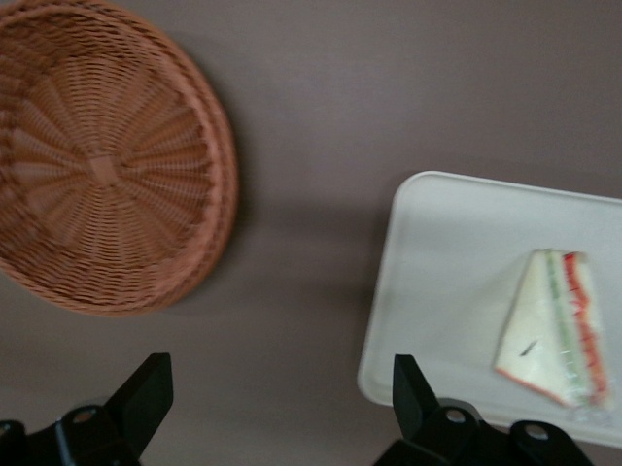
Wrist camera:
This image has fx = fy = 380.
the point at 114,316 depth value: 38.2 cm
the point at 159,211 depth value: 39.4 cm
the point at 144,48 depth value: 32.2 cm
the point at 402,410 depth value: 13.1 cm
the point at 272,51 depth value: 35.6 cm
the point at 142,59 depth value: 35.0 cm
